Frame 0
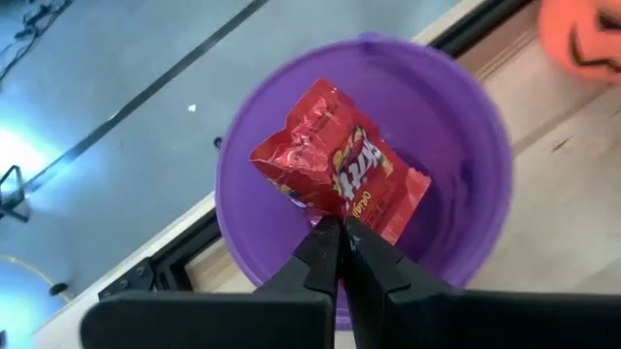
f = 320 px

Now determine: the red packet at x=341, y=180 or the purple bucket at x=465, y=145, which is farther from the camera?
the purple bucket
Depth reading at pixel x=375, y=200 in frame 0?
118 millimeters
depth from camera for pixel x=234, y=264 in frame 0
278 millimeters
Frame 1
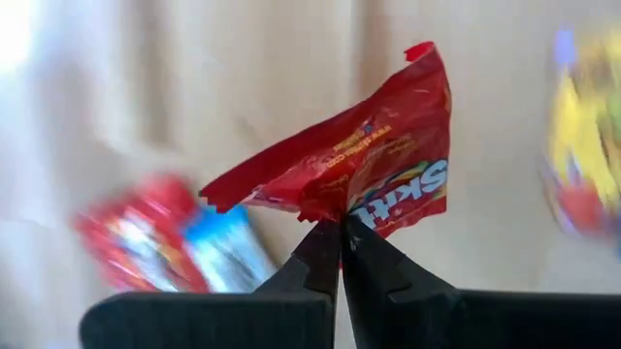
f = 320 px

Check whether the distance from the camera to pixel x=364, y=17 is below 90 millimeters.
no
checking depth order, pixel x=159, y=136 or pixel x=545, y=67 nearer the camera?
pixel x=545, y=67
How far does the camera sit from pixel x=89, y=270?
186 millimeters
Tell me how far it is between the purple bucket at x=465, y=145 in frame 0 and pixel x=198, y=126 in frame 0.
1459 millimeters
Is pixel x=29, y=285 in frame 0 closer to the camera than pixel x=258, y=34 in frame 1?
no
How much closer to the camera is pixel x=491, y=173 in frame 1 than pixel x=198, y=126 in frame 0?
1339 millimeters
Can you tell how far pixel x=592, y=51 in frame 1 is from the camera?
118 millimeters
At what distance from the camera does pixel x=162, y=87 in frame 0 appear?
1616 millimeters
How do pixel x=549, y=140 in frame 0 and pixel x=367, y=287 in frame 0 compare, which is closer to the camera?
pixel x=367, y=287 in frame 0
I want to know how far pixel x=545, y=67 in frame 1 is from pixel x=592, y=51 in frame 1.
15 millimeters
